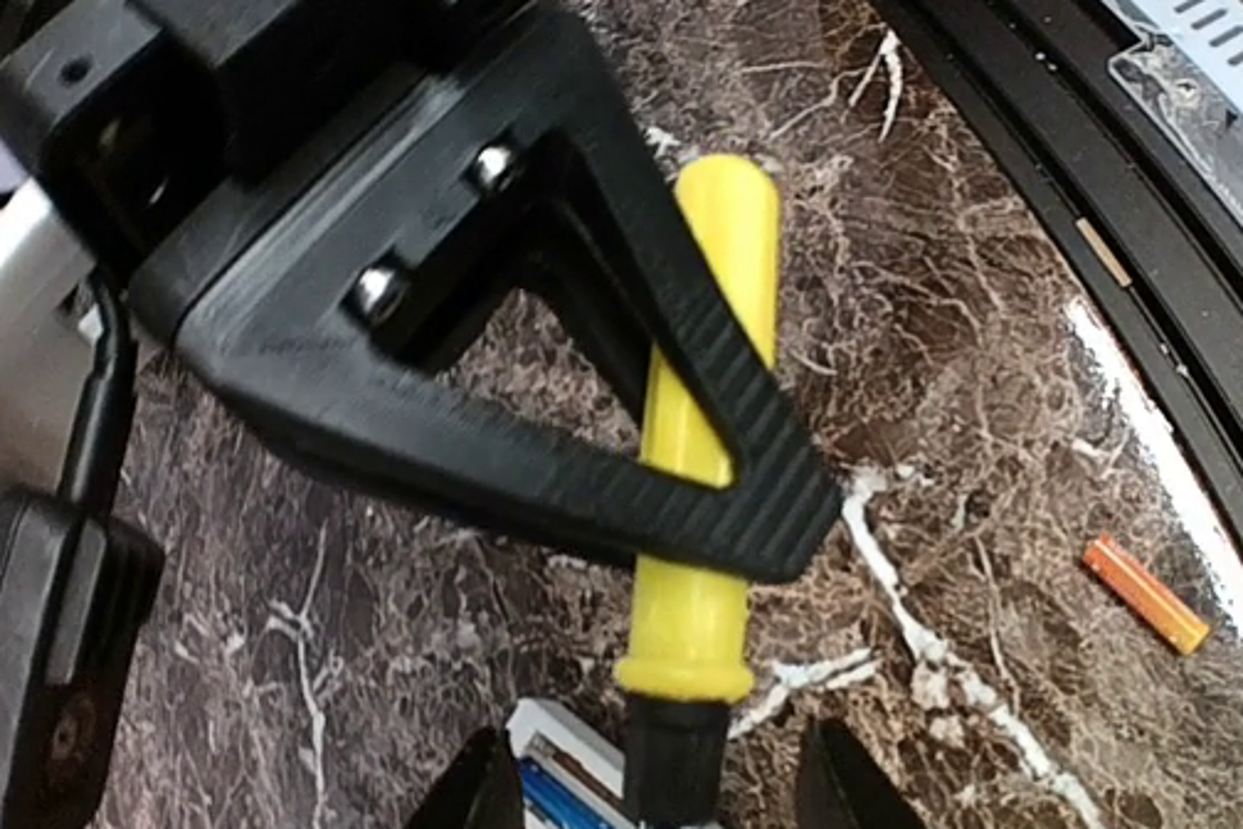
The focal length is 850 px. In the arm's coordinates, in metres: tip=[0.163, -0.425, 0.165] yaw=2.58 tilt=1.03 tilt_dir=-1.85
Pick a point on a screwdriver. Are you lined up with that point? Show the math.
Screwdriver: pixel (686, 677)
Where the gripper would land if lowered vertically: (684, 760)
Error right in the image ≈ 0.003 m
Error up in the image ≈ 0.011 m
Image right, in the arm's axes = (cos(yaw), sin(yaw)) = (cos(2.58), sin(2.58)) = (-0.846, 0.533)
Image up, in the arm's axes = (-sin(yaw), cos(yaw)) = (-0.533, -0.846)
Move = error right × image right + error up × image up = 0.003 × (-0.846, 0.533) + 0.011 × (-0.533, -0.846) = (-0.008, -0.008) m
New position = tip + move = (0.163, -0.425) + (-0.008, -0.008) = (0.155, -0.433) m
Distance to move = √((-0.008)² + (-0.008)²) = 0.011 m
Lined up (within 0.02 m)? 0.011 < 0.02, so yes
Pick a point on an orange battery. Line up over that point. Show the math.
Orange battery: pixel (1108, 561)
Where the gripper would land if lowered vertically: (684, 760)
Error right in the image ≈ 0.069 m
Error up in the image ≈ 0.043 m
Image right, in the arm's axes = (cos(yaw), sin(yaw)) = (cos(2.58), sin(2.58)) = (-0.846, 0.533)
Image up, in the arm's axes = (-sin(yaw), cos(yaw)) = (-0.533, -0.846)
Move = error right × image right + error up × image up = 0.069 × (-0.846, 0.533) + 0.043 × (-0.533, -0.846) = (-0.081, 0.000) m
New position = tip + move = (0.163, -0.425) + (-0.081, 0.000) = (0.082, -0.425) m
Distance to move = √((-0.081)² + 0.000²) = 0.081 m
Lined up to begin with (within 0.02 m)? 0.081 ≥ 0.02, so no
